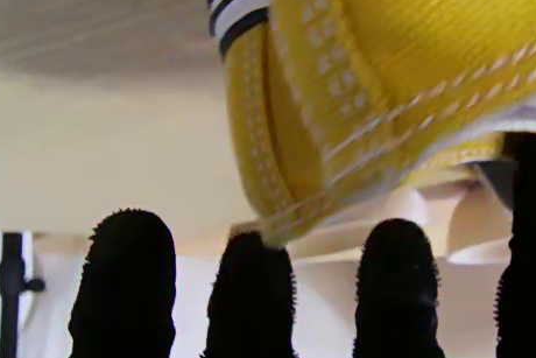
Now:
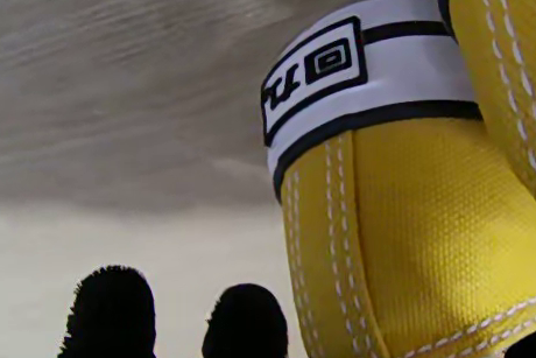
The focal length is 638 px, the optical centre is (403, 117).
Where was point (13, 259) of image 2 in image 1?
[70, 128]
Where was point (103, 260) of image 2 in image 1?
[144, 125]
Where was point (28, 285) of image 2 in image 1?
[91, 147]
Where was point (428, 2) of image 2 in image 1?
out of view
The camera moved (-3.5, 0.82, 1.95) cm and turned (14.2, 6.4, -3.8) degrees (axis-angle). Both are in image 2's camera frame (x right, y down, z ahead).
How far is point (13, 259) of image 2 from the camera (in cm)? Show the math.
Same point in image 1: (70, 128)
Lens distortion: small
Without the rotation = (70, 128) rotated by (-14.2, -6.4, 3.8) degrees = (-46, 269)
Parallax in x = -46 − 13 = -59 px
Pixels from centre = -46 − 403 = -449 px
Depth = (focal length × move right − pixels from centre × move ahead) ÷ parallax = (638 × (-3.5) − (-449) × 1.95) ÷ (-59) = (-2233 − (-875.55)) ÷ (-59) = -1357.45 ÷ (-59) = 23.0 cm
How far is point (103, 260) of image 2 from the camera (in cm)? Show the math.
Same point in image 1: (144, 125)
Lens distortion: small
Without the rotation = (144, 125) rotated by (-14.2, -6.4, 3.8) degrees = (41, 270)
Parallax in x = 41 − 103 = -62 px
Pixels from centre = 41 − 403 = -362 px
Depth = (focal length × move right − pixels from centre × move ahead) ÷ parallax = (638 × (-3.5) − (-362) × 1.95) ÷ (-62) = (-2233 − (-705.9)) ÷ (-62) = -1527.1 ÷ (-62) = 24.6 cm
